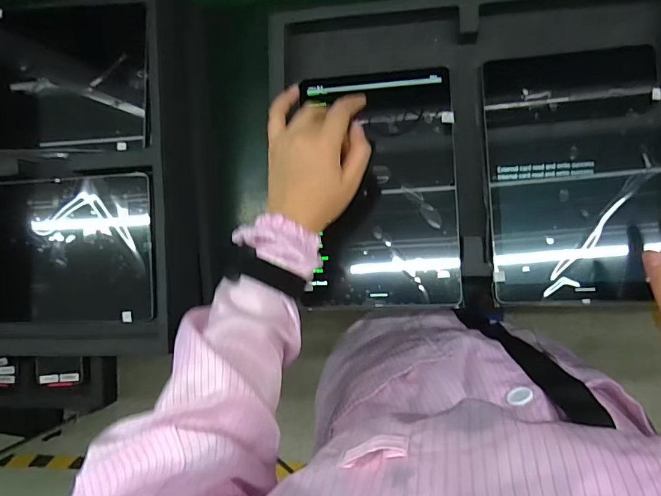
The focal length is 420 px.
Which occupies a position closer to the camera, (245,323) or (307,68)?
(245,323)

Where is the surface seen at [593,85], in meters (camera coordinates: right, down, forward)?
(0.272, -0.168, 0.425)

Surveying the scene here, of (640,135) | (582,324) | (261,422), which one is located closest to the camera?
(261,422)

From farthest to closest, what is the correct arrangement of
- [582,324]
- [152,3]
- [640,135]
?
[582,324], [152,3], [640,135]

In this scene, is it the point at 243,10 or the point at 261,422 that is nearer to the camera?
the point at 261,422

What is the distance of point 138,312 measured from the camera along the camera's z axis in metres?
0.484

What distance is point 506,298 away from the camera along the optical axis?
0.415 m

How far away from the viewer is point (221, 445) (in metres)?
0.266

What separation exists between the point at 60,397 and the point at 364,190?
0.618 meters

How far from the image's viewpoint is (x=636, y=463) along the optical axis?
17.2 cm

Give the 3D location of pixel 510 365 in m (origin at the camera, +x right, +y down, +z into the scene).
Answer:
(0.159, 0.103, 0.365)

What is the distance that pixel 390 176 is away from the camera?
0.444 meters

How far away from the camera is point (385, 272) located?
43.5 cm

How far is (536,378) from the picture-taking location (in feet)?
1.114

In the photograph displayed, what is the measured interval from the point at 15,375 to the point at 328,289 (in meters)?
0.564

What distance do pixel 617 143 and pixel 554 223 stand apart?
100 millimetres

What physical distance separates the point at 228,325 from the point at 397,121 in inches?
11.05

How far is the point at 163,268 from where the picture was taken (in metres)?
0.461

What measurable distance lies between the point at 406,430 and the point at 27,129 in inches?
33.06

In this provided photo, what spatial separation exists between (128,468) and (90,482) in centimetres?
2.4

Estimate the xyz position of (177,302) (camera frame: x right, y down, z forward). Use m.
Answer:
(-0.171, 0.061, 0.475)

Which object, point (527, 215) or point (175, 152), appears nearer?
point (527, 215)

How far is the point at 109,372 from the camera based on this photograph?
0.646 m
